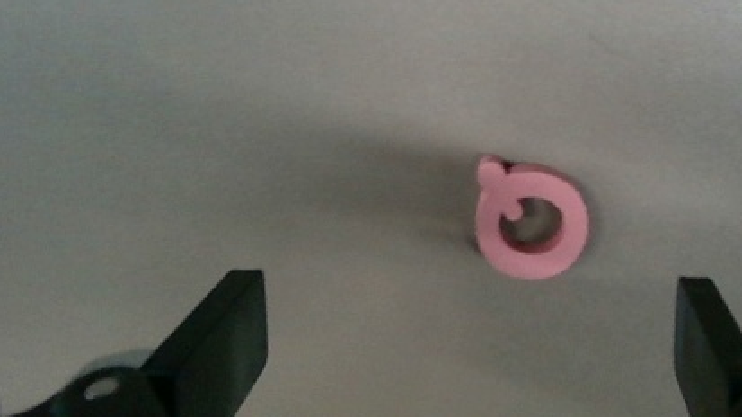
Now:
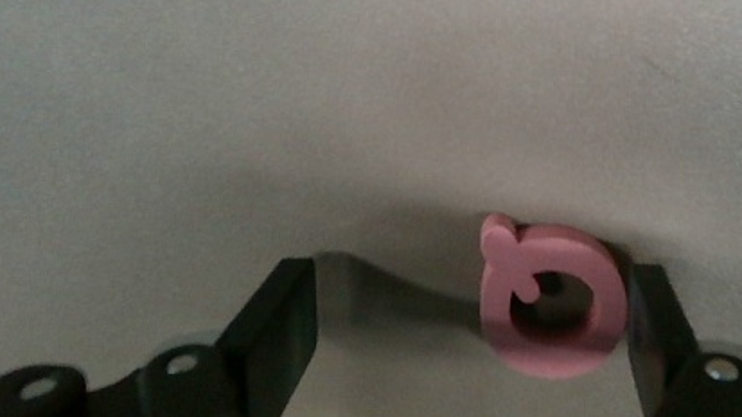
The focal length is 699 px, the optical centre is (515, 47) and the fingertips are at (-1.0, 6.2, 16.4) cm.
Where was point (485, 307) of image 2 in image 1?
[478, 223]
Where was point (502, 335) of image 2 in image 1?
[490, 244]
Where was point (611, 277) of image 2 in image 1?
[577, 203]
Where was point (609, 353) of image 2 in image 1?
[578, 260]
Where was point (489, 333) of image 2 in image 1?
[480, 240]
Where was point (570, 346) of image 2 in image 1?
[547, 254]
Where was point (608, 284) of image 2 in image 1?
[574, 208]
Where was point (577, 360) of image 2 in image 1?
[553, 265]
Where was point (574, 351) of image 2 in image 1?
[550, 258]
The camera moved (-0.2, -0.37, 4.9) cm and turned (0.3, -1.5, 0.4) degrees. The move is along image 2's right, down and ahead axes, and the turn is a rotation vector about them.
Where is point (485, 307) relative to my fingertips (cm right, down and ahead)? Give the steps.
Same point in image 1: (478, 223)
Lens distortion: small
With the camera's turn undone = (478, 223) rotated by (-0.3, 1.5, -0.4) degrees = (498, 227)
Parallax in y = 227 − 307 = -80 px
Pixels from centre = 227 − 47 = 180 px
Depth = (focal length × move down − pixels from centre × move ahead) ÷ parallax = (699 × (-0.37) − 180 × 4.9) ÷ (-80) = (-258.63 − 882) ÷ (-80) = -1140.63 ÷ (-80) = 14.3 cm
Right of the camera = (x − centre x) × depth ÷ focal length = (485 − 515) × 14.3 ÷ 699 = -0.6 cm
Down from the camera = (y − centre y) × depth ÷ focal length = (307 − 47) × 14.3 ÷ 699 = 5.3 cm
From the fingertips = (right, down, depth) − fingertips = (-0.6, 5.3, 14.3) − (-1.0, 6.2, 16.4) = (0.4, -0.9, -2.1) cm
If I closed now, would that point be between the fingertips? maybe
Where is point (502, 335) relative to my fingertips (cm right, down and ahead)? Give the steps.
Same point in image 1: (490, 244)
Lens distortion: small
With the camera's turn undone = (490, 244) rotated by (-0.3, 1.5, -0.4) degrees = (510, 248)
Parallax in y = 248 − 335 = -87 px
Pixels from centre = 248 − 47 = 201 px
Depth = (focal length × move down − pixels from centre × move ahead) ÷ parallax = (699 × (-0.37) − 201 × 4.9) ÷ (-87) = (-258.63 − 984.9) ÷ (-87) = -1243.53 ÷ (-87) = 14.3 cm
Right of the camera = (x − centre x) × depth ÷ focal length = (502 − 515) × 14.3 ÷ 699 = -0.3 cm
Down from the camera = (y − centre y) × depth ÷ focal length = (335 − 47) × 14.3 ÷ 699 = 5.9 cm
From the fingertips = (right, down, depth) − fingertips = (-0.3, 5.9, 14.3) − (-1.0, 6.2, 16.4) = (0.7, -0.3, -2.1) cm
If I closed now, would that point be between the fingertips? yes
